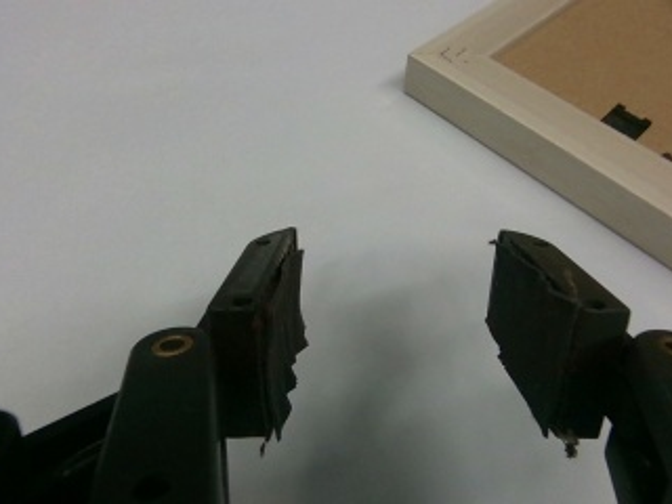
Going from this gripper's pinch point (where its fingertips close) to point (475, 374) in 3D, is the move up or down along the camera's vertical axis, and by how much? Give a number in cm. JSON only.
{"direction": "down", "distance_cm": 2.9}

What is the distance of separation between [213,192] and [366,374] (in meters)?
0.088

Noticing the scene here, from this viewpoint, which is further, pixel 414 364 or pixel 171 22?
pixel 171 22

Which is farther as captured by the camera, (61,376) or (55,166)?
(55,166)

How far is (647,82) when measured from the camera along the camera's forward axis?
19.6cm

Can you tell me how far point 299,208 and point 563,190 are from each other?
9.8 centimetres

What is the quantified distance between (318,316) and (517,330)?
69 mm

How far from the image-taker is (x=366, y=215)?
0.164 metres

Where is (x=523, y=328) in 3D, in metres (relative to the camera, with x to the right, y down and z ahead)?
(0.036, 0.015, 0.086)

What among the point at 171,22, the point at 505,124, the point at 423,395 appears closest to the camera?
the point at 423,395

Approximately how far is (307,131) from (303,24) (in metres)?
0.075

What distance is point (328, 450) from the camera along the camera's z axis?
12.2cm

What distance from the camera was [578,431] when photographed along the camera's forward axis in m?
0.075

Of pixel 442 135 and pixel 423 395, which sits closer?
pixel 423 395

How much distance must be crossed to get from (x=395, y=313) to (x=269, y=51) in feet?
0.469

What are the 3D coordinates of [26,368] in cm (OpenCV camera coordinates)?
(-9.1, 3.4, 13.6)

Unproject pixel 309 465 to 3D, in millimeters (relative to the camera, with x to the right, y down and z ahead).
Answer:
(-7, 56, 121)

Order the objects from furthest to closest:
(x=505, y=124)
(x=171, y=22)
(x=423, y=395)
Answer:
(x=171, y=22)
(x=505, y=124)
(x=423, y=395)

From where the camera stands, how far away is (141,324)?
14.3 centimetres

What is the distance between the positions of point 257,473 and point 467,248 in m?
0.095

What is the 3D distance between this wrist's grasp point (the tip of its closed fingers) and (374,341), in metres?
0.032

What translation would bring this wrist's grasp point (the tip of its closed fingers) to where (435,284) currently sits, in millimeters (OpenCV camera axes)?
(18, 3, 35)

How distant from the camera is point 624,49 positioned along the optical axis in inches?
8.16

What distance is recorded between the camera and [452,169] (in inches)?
6.89

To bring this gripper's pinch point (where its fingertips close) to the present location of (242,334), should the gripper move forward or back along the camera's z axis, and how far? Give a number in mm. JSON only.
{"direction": "back", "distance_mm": 40}

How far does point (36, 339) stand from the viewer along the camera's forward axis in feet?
0.463

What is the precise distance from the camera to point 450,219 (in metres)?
0.162
